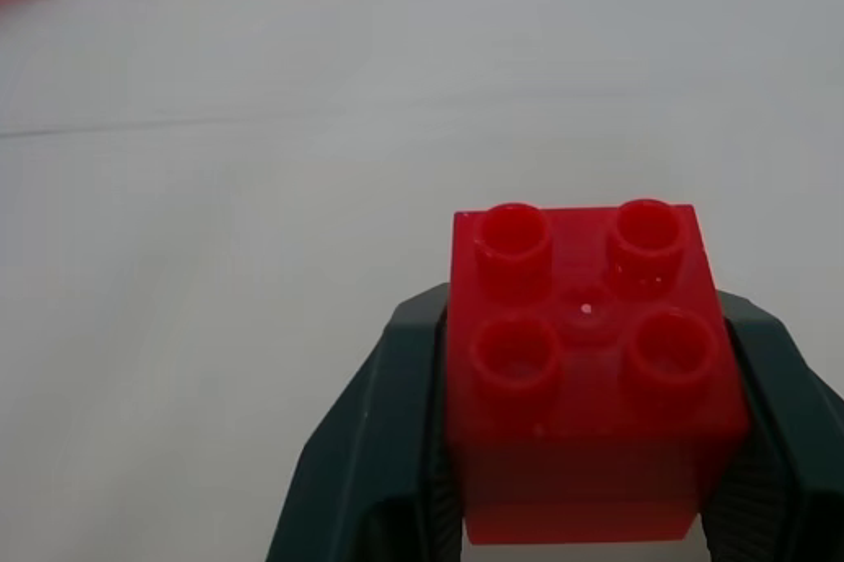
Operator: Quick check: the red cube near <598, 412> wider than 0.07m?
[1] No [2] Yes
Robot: 1
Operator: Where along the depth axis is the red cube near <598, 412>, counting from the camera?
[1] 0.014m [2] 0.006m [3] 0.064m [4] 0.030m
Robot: 3
